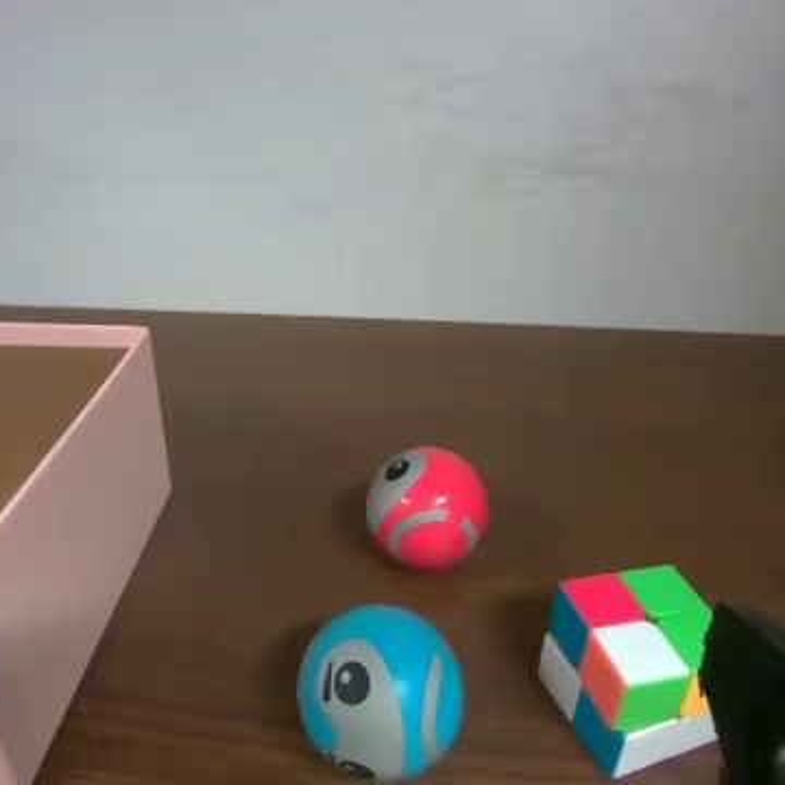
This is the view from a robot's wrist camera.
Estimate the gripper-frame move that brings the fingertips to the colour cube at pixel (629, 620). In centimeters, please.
Shift 11.2 cm right, 11.5 cm down and 13.1 cm forward.

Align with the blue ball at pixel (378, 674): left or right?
The answer is right.

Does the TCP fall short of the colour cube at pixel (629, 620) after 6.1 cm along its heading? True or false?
true

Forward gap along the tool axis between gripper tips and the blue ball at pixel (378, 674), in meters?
0.102 m from the fingertips.

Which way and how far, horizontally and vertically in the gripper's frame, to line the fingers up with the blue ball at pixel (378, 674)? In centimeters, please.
To center the blue ball at pixel (378, 674) on the tool axis, the gripper moves 1.7 cm right and 11.2 cm down.

